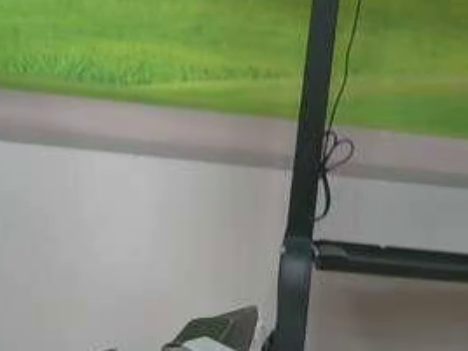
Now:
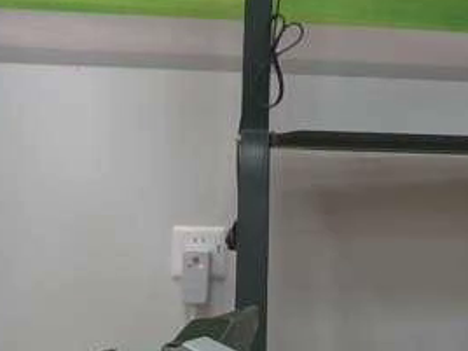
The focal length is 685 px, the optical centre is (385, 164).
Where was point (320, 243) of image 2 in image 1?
[354, 343]
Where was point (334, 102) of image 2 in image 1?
[379, 205]
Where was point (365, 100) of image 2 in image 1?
[410, 205]
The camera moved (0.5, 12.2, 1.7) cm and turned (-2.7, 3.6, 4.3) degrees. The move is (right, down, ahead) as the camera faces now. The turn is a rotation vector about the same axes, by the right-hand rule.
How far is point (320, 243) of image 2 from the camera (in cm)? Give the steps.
Same point in image 1: (354, 343)
Lens distortion: small
Corrected for the turn = (354, 343) rotated by (2.7, -3.6, -4.3) degrees = (324, 313)
Shift in y = 313 - 243 = 70 px
Pixels from centre = 313 - 164 = 149 px
Depth = (focal length * move down - pixels from centre * move ahead) / shift = (685 * 12.2 - 149 * 1.7) / 70 = (8357 - 253.3) / 70 = 8103.7 / 70 = 115.8 cm
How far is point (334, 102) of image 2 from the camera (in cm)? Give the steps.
Same point in image 1: (379, 205)
Lens distortion: small
Corrected for the turn = (379, 205) rotated by (2.7, -3.6, -4.3) degrees = (338, 175)
Shift in y = 175 - 102 = 73 px
Pixels from centre = 175 - 164 = 11 px
Depth = (focal length * move down - pixels from centre * move ahead) / shift = (685 * 12.2 - 11 * 1.7) / 73 = (8357 - 18.7) / 73 = 8338.3 / 73 = 114.2 cm
